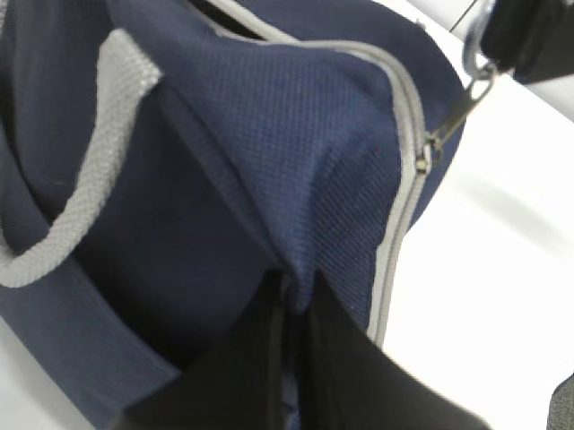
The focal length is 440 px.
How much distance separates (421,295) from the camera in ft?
1.154

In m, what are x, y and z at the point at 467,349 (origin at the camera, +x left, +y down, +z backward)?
(-0.137, 0.114, -0.339)

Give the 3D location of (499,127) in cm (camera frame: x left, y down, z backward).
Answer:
(-25.1, -8.6, -52.7)

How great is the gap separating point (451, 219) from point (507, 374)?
0.137 metres

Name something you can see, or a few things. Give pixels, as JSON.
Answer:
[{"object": "grey strap handle", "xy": [91, 198]}]

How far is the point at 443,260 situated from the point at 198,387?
1.146 feet

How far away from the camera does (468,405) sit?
1.031ft

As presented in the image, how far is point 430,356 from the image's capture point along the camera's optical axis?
12.78 inches

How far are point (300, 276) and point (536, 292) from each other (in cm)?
37.4

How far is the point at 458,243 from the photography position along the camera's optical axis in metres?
0.398

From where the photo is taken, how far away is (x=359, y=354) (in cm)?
7.8

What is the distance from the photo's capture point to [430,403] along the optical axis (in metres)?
0.062

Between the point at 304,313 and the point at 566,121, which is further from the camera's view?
the point at 566,121

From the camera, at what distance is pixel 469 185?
0.448 meters

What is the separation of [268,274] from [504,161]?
1.492ft

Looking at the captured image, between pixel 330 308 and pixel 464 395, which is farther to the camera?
pixel 464 395

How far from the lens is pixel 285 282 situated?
0.355 feet

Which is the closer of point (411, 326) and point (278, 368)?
point (278, 368)
